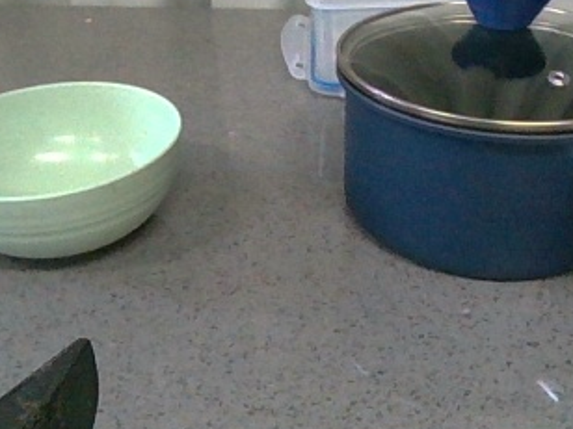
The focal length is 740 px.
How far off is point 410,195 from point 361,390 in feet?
0.328

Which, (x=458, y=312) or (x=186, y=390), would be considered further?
(x=458, y=312)

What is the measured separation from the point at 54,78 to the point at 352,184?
32.3 cm

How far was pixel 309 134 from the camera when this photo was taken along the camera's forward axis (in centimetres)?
50.7

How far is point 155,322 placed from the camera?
1.133ft

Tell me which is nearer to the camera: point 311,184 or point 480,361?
point 480,361

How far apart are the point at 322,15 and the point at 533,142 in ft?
0.838

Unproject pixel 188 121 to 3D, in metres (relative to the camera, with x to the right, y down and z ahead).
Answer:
(-0.069, -0.067, 0.531)

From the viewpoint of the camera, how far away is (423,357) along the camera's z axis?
1.045 feet

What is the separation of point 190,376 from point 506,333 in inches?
5.53

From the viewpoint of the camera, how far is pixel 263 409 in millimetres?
297

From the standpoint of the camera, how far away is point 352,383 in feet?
1.008

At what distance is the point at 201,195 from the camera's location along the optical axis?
0.440 meters

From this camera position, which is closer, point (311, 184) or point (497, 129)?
point (497, 129)

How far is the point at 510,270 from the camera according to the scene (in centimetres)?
35.5

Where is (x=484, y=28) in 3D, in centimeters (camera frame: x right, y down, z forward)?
(9.9, -9.3, 36.2)

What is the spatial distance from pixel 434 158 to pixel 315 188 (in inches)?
4.82

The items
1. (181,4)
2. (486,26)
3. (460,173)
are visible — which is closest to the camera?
(460,173)

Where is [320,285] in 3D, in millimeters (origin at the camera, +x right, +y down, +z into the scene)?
(17, 34, 365)

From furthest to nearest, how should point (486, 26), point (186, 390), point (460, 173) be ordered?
point (486, 26) → point (460, 173) → point (186, 390)

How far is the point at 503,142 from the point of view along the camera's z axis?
31.4 centimetres

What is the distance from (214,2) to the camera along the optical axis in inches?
29.99

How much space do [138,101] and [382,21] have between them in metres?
0.147
